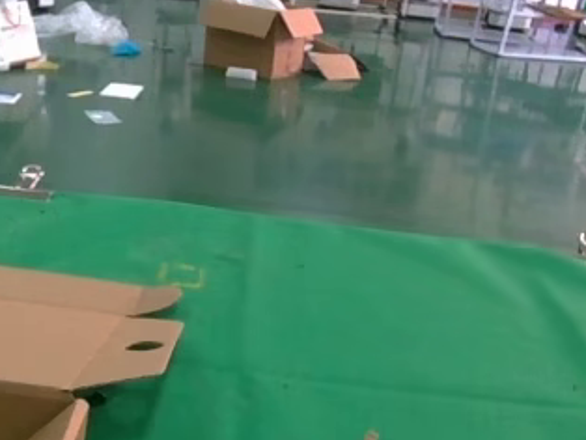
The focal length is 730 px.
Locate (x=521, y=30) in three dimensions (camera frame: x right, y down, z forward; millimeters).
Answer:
(1541, -1289, 5146)

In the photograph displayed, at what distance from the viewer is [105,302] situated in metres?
0.553

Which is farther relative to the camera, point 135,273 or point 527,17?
point 527,17

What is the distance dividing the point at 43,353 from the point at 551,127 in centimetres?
389.4

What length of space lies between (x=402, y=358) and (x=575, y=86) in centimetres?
430.7

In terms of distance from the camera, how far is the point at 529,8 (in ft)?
16.597

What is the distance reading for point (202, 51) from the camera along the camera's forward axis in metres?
4.364

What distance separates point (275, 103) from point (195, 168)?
942 millimetres

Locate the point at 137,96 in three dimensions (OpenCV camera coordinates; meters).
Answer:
(-0.762, -0.604, 3.512)

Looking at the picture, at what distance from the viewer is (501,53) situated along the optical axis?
4911 mm

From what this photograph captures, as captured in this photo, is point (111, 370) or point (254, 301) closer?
point (111, 370)

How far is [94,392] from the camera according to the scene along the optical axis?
45.8 cm

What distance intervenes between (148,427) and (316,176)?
2.569 meters

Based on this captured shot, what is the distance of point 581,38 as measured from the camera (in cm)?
513.2

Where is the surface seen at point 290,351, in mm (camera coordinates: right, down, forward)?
(-3, 96, 534)

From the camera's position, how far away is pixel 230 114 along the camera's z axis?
345.0 centimetres

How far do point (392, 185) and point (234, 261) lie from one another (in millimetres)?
2403

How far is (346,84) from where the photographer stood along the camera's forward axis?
13.292 ft

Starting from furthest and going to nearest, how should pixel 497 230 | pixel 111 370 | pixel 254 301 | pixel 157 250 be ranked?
pixel 497 230 > pixel 157 250 > pixel 254 301 > pixel 111 370

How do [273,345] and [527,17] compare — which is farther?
[527,17]

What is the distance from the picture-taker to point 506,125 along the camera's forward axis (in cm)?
389.3

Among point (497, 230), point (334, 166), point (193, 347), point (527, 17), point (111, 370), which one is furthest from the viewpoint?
point (527, 17)

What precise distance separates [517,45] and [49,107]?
3.304 meters
